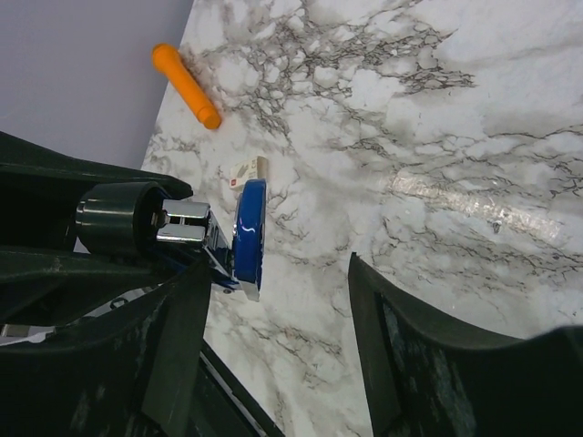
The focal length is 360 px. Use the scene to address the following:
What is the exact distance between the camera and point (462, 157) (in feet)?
0.95

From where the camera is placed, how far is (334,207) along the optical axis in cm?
36.7

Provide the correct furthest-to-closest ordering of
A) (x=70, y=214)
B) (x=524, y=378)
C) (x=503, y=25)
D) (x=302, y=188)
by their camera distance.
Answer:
(x=302, y=188)
(x=503, y=25)
(x=70, y=214)
(x=524, y=378)

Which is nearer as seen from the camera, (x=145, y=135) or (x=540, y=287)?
(x=540, y=287)

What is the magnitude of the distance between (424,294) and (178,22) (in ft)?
2.11

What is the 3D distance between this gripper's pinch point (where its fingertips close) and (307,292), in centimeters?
23.4

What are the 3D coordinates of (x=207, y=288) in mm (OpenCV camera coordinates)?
(-35, 27, 143)

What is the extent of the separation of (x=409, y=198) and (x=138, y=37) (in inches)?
22.51

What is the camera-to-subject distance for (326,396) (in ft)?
1.12

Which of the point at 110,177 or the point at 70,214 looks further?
the point at 70,214

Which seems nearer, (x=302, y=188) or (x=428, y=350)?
(x=428, y=350)

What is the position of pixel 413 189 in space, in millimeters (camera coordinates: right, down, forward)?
(104, -27, 313)

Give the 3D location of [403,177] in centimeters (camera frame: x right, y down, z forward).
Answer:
(9.8, -3.8, 32.1)

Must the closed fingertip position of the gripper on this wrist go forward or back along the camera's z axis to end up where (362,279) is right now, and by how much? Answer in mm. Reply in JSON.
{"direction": "back", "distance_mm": 26}

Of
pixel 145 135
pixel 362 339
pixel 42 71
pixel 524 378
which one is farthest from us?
pixel 145 135

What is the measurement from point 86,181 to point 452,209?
0.846 feet

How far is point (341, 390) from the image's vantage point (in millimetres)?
333

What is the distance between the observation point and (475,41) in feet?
0.96

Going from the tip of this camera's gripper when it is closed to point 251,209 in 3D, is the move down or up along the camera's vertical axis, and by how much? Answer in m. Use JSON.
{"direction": "up", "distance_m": 0.023}

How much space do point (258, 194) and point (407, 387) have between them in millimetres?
70

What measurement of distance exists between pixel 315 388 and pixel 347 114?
0.28 metres

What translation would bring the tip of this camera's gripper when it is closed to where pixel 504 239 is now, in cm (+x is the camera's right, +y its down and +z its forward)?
(16.0, -0.5, 11.1)

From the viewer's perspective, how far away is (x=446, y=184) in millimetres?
294

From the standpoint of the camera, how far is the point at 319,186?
0.39 metres

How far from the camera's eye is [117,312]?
0.296 ft

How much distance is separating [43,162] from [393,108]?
0.955 feet

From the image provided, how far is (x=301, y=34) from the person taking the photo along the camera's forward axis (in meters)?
0.44
